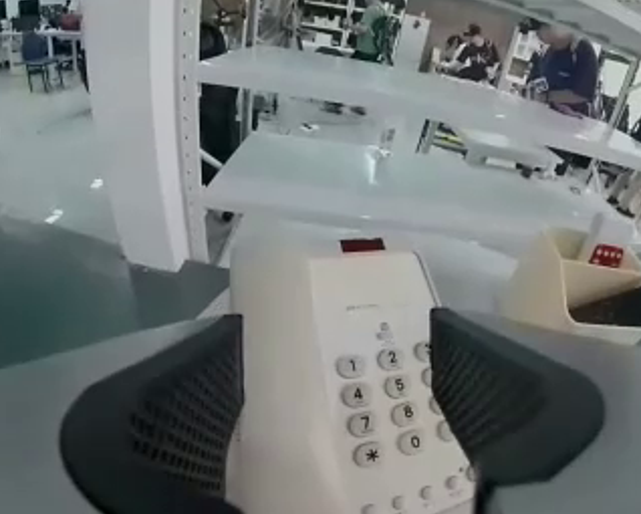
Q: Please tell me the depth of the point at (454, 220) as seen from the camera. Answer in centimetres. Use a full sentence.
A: From the viewpoint of this photo, the point at (454, 220) is 102.0 cm away.
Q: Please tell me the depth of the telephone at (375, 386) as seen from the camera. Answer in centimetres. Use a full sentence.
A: From the viewpoint of this photo, the telephone at (375, 386) is 20.3 cm away.
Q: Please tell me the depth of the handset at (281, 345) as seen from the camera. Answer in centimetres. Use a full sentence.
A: From the viewpoint of this photo, the handset at (281, 345) is 20.2 cm away.
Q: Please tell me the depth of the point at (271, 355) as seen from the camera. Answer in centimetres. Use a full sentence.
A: From the viewpoint of this photo, the point at (271, 355) is 19.7 cm away.
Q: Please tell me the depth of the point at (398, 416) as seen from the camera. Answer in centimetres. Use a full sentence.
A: From the viewpoint of this photo, the point at (398, 416) is 19.6 cm away.
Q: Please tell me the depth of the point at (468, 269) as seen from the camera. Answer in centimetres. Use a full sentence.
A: From the viewpoint of this photo, the point at (468, 269) is 34.9 cm away.
